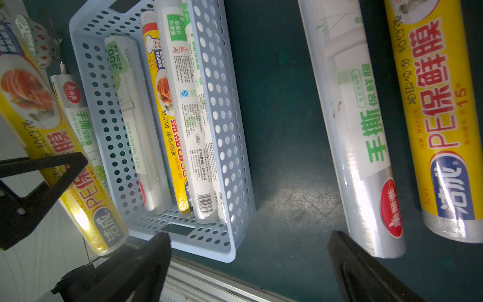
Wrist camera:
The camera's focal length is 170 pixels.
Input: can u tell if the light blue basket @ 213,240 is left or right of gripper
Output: Left
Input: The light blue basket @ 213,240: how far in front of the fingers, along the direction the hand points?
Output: 8.8 cm
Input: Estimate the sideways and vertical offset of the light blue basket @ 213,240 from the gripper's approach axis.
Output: 4.8 cm to the left, 11.6 cm down
